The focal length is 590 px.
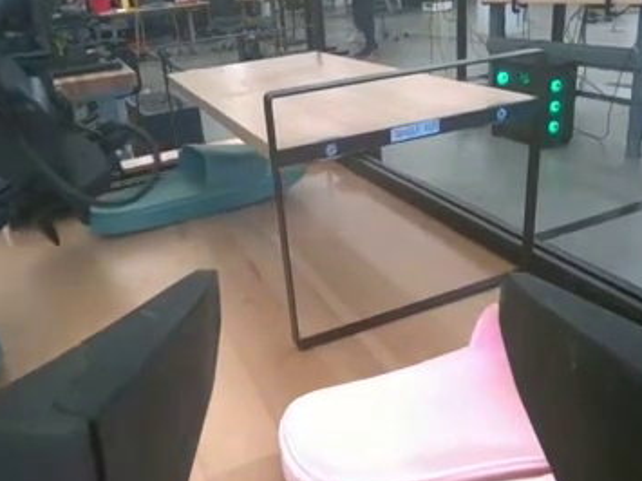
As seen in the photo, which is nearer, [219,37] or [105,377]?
[105,377]

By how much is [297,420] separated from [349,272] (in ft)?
0.702

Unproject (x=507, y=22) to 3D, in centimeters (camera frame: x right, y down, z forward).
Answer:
(115.6, -135.2, 360.1)

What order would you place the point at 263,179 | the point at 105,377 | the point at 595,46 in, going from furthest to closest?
the point at 595,46 > the point at 263,179 > the point at 105,377

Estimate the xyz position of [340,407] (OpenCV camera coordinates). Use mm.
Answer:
(11, 91, 327)

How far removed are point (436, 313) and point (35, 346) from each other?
31.3cm

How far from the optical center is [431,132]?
0.395 m

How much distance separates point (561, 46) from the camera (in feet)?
11.006

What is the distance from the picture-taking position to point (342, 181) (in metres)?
0.716

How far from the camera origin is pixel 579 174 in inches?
118.13

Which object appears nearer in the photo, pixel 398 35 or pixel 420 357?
pixel 420 357

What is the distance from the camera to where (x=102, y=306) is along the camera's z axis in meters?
0.507

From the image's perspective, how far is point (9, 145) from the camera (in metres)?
0.431

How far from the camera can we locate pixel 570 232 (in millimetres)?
2454

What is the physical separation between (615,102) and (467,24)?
100.9cm

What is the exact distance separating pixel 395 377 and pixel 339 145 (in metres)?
0.145

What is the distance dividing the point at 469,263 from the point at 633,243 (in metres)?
2.123

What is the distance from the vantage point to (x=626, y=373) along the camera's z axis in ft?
0.245

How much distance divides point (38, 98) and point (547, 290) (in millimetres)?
437

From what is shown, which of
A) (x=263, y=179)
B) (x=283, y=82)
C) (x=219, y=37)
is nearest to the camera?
(x=283, y=82)

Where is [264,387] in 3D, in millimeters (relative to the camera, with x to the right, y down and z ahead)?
(-37, 96, 392)

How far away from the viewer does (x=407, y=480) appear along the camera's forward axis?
0.279 metres

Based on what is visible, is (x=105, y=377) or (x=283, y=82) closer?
(x=105, y=377)
